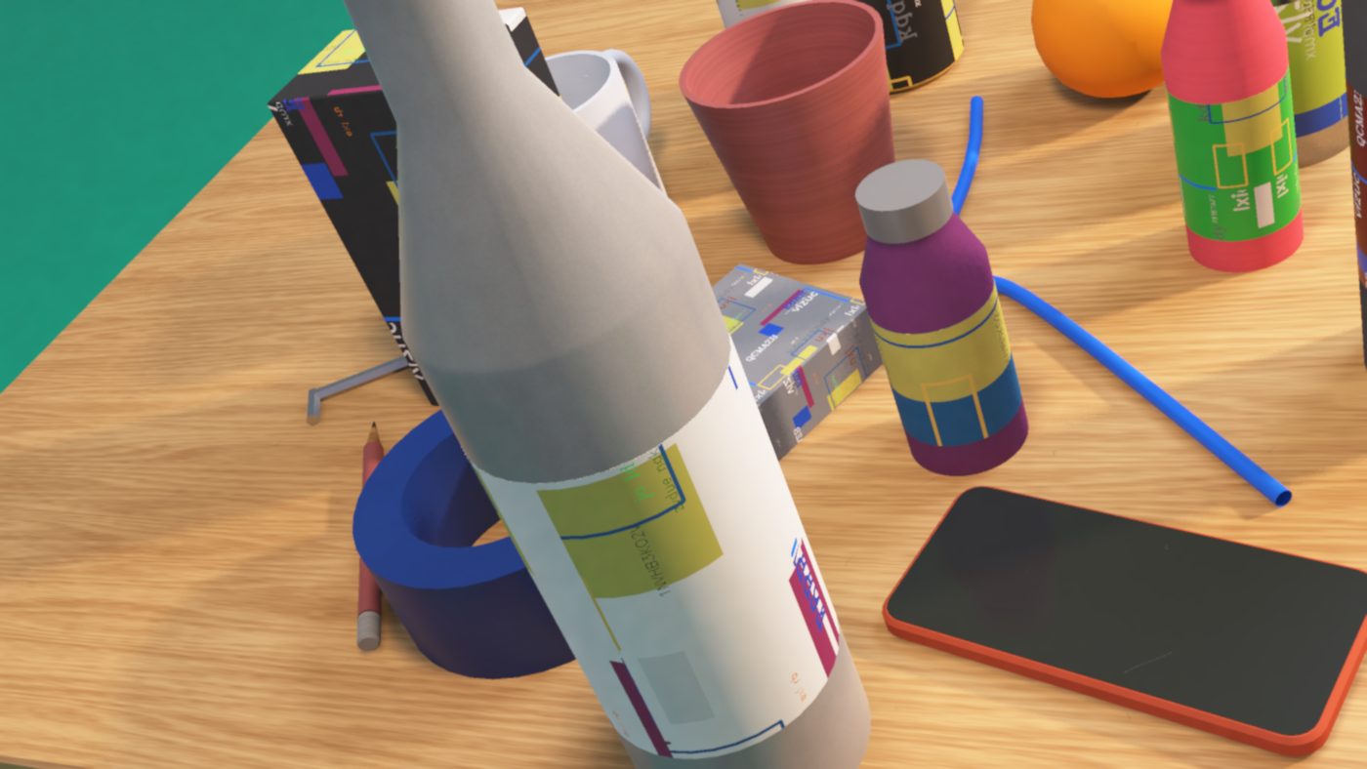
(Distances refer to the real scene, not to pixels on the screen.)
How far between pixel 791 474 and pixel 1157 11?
0.894 ft

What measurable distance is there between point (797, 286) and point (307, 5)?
3.531m

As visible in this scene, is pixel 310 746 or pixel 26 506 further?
pixel 26 506

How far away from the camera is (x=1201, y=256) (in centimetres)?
58.9

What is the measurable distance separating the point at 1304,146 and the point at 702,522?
1.202 feet

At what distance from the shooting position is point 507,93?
0.333m

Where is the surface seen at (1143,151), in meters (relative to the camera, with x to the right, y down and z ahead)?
(0.205, -0.104, 0.666)

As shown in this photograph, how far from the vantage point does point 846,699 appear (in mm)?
447

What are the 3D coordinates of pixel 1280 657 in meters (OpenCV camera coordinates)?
(0.172, 0.078, 0.430)

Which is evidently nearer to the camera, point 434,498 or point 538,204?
point 538,204

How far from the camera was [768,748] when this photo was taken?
0.429 metres

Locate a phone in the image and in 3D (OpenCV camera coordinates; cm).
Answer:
(1140,616), at (14.0, 7.1, 45.8)

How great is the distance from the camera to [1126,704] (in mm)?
441

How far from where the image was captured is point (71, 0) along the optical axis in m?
4.645

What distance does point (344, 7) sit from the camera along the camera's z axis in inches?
147.94

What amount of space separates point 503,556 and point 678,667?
4.94 inches

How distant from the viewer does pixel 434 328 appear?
0.351 metres

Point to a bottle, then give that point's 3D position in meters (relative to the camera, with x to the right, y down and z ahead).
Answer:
(938,323), at (0.085, -0.020, 0.501)
